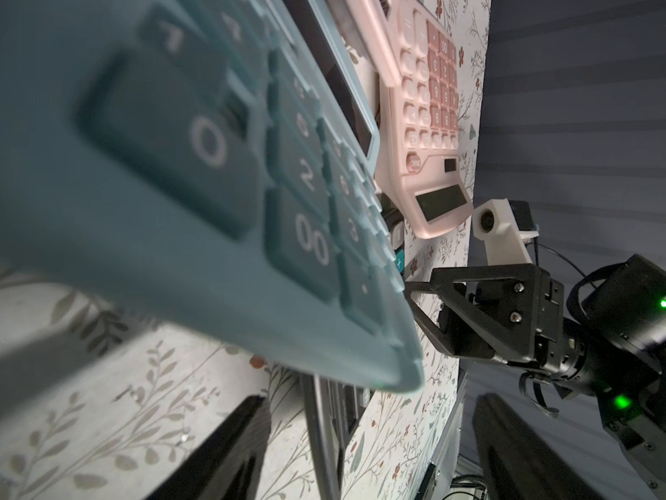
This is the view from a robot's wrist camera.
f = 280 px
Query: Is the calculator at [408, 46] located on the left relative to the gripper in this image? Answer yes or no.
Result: no
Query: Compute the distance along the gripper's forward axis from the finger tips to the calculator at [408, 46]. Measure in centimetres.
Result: approx. 14.6 cm
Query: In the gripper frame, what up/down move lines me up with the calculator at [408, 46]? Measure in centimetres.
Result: up by 11.5 cm
